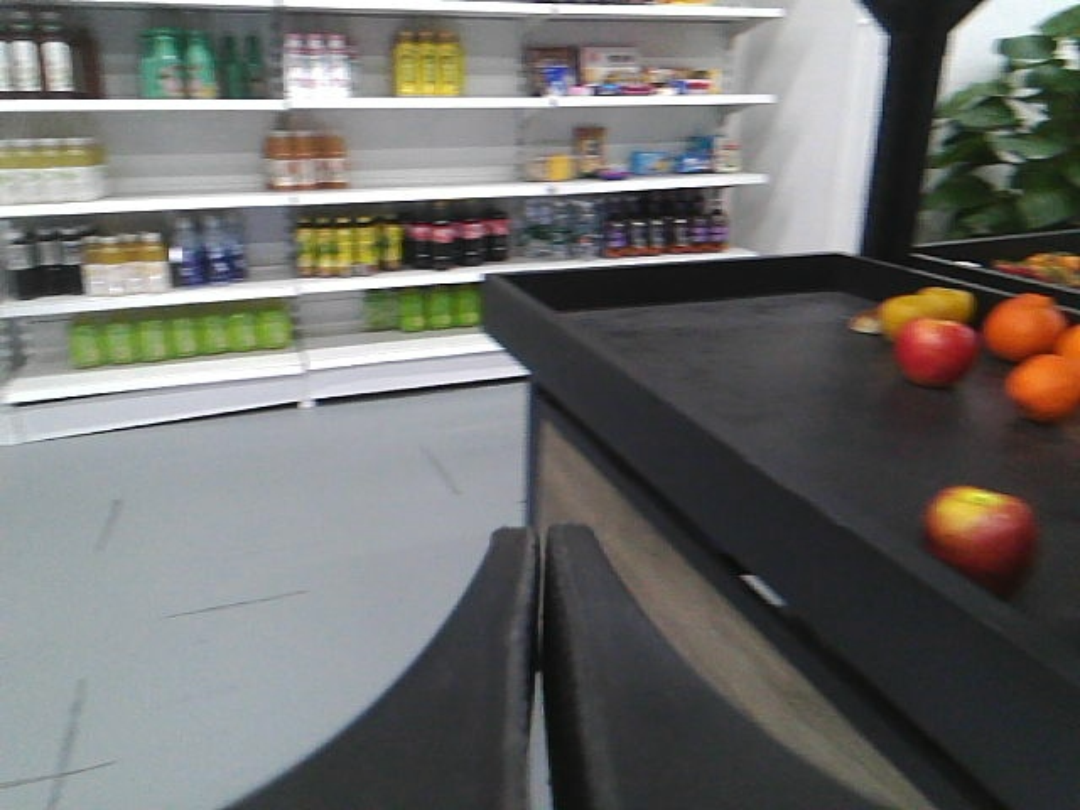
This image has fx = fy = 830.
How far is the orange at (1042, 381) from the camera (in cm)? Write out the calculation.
Physical span ≈ 7.5 cm
Opposite edges: (1042, 355), (1042, 421)
Span in pixels = 421 - 355 = 66 px
Depth = focal length × physical span / span in pixels = 830 × 7.5 / 66 = 94.3 cm
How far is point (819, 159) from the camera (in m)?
3.146
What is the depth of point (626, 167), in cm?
339.1
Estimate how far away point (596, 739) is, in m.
0.068
